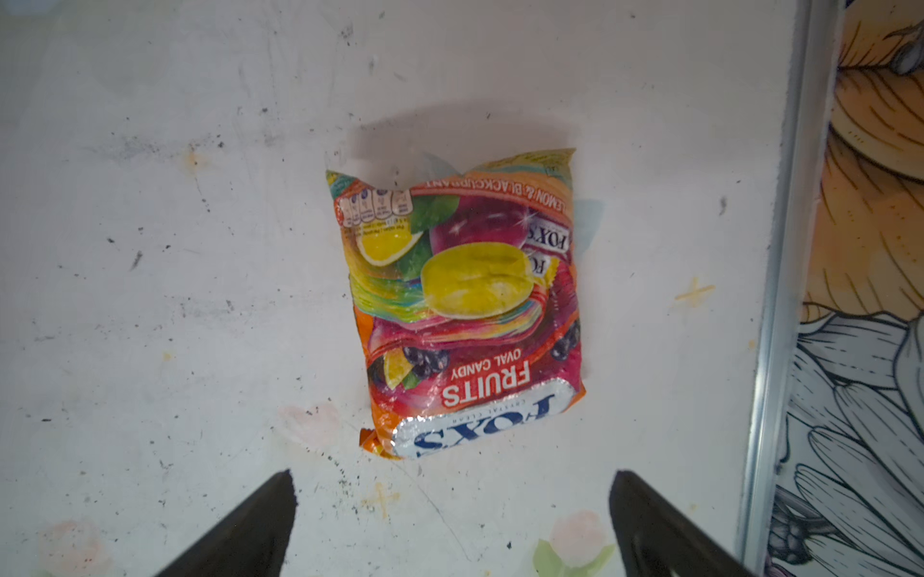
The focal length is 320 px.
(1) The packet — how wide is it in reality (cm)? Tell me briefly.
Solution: Something like 10.9 cm.
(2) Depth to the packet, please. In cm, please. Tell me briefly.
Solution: About 13.3 cm.
